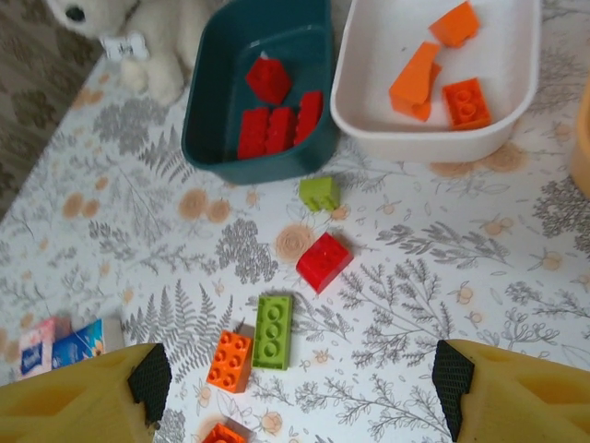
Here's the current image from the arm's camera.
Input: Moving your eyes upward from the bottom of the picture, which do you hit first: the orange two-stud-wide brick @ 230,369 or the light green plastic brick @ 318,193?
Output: the orange two-stud-wide brick
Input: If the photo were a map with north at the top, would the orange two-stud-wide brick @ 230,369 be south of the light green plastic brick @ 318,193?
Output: yes
